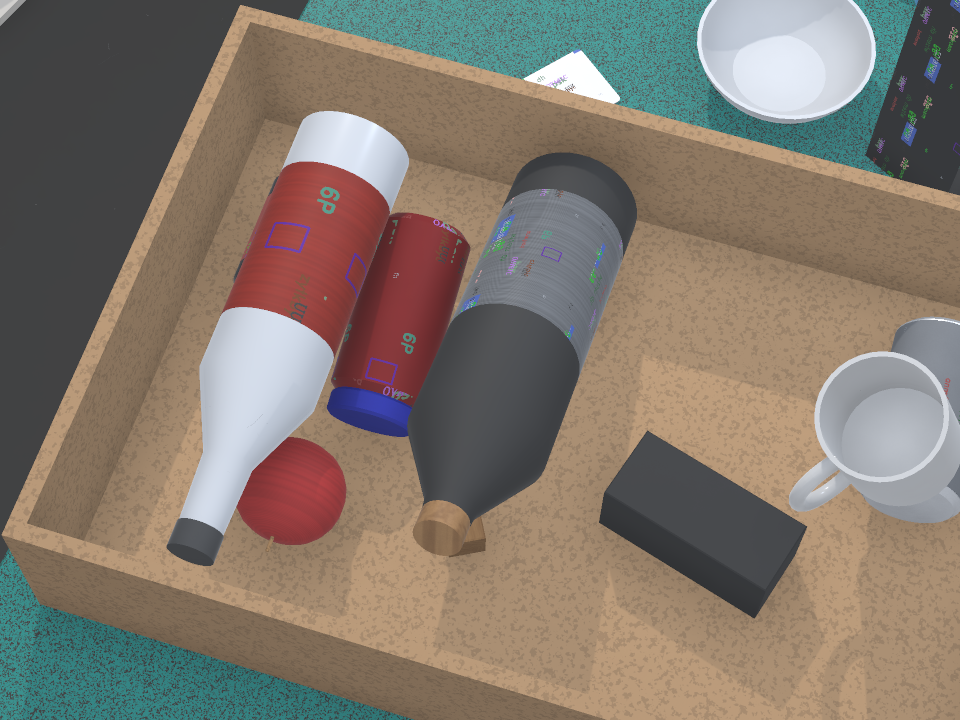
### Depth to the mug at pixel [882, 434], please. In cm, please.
125

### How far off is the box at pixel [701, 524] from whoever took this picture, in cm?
124

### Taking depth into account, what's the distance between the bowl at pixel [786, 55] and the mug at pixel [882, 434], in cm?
35

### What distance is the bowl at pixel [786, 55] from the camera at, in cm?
146

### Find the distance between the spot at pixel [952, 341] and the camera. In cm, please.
129

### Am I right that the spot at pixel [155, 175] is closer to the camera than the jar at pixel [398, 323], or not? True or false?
False

